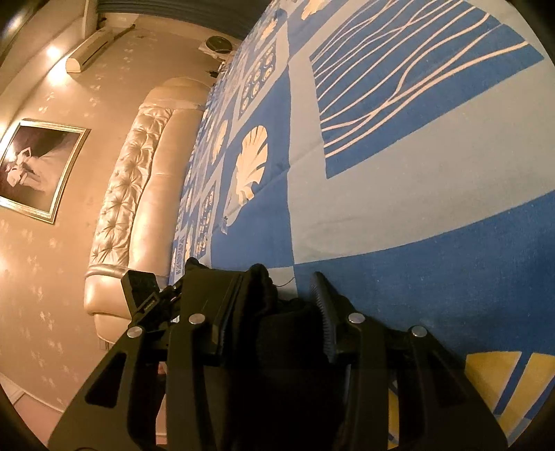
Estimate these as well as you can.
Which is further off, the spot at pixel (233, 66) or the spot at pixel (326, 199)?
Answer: The spot at pixel (233, 66).
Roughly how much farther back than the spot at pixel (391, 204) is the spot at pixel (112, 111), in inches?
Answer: About 47.6 inches.
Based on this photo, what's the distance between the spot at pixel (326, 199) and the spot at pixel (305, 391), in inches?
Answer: About 4.0 inches.
